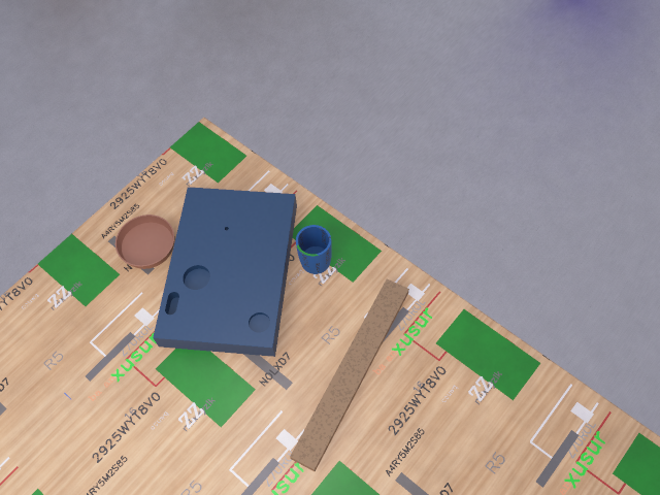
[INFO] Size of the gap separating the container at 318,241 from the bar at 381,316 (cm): 8
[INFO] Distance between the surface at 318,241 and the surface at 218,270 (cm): 13
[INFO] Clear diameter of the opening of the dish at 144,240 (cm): 8
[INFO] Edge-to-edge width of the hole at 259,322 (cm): 3
